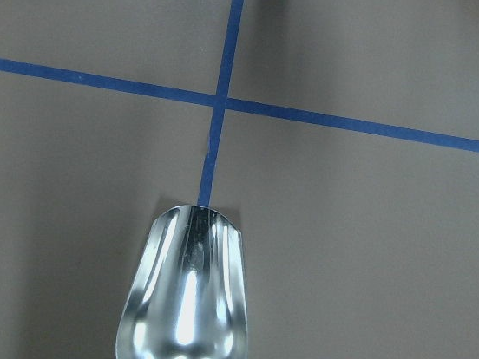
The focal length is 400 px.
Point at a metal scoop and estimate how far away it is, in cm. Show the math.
Pixel: (184, 310)
Endpoints: (133, 282), (244, 282)
Span in the image = 244 − 133 = 111 px
Real span ≈ 8.8 cm
Distance = focal length × real span ÷ span in the image = 400 × 8.8 ÷ 111 = 31.7 cm
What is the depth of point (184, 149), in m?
0.337
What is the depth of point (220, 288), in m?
0.315
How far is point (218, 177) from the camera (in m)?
0.338
